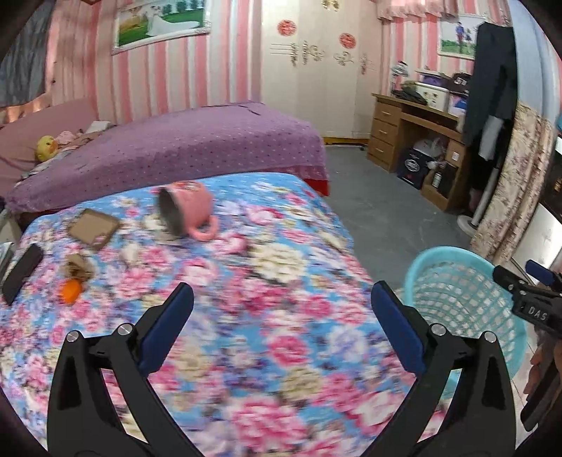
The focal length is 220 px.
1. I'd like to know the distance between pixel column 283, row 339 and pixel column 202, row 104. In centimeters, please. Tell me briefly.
Going straight from pixel column 283, row 339 to pixel column 202, row 104 covers 288.8 cm.
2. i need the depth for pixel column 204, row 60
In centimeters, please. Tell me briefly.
Along the camera's viewing axis, pixel column 204, row 60 is 201.0 cm out.
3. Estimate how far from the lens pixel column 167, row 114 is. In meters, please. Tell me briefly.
The camera is separated from pixel column 167, row 114 by 1.846 m.
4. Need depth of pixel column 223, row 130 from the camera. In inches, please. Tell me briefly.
Pixel column 223, row 130 has a depth from the camera of 36.5 in.
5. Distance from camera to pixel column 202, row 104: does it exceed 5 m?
no
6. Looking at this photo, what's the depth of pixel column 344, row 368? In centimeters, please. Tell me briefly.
Measured from the camera, pixel column 344, row 368 is 15.5 cm away.
